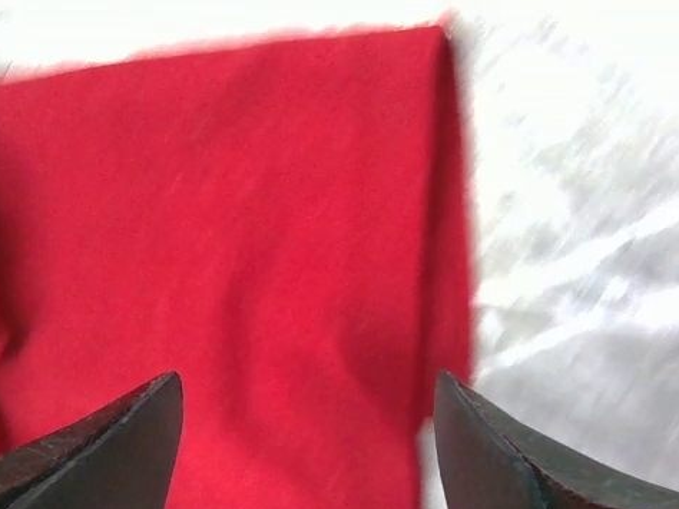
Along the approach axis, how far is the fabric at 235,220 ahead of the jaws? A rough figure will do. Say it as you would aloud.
seventy-two millimetres

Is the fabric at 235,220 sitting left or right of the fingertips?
left

